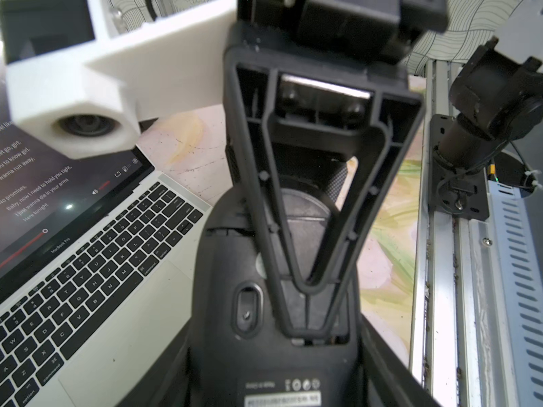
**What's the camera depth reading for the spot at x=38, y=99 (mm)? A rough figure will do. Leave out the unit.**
72

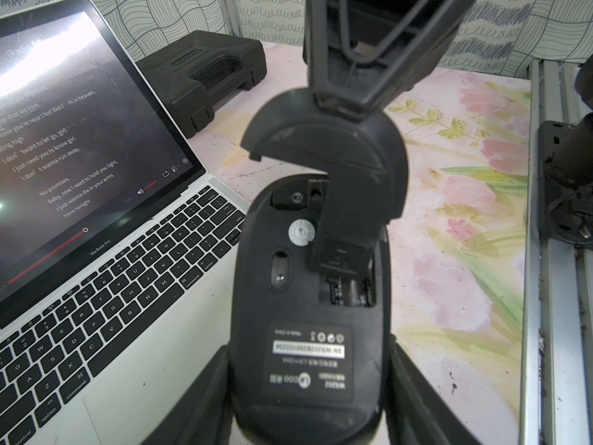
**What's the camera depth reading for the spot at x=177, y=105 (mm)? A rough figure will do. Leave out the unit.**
379

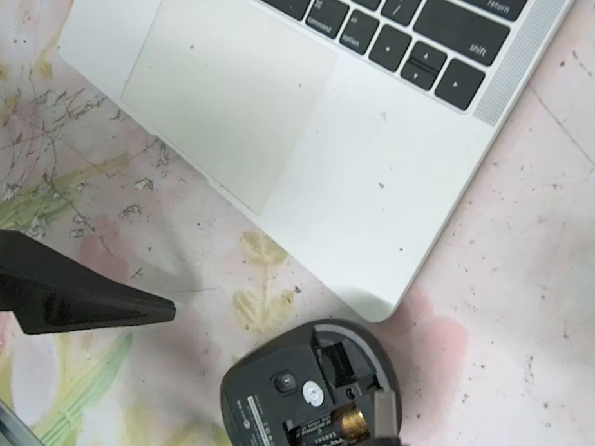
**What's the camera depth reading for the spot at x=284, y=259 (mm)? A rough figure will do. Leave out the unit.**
230

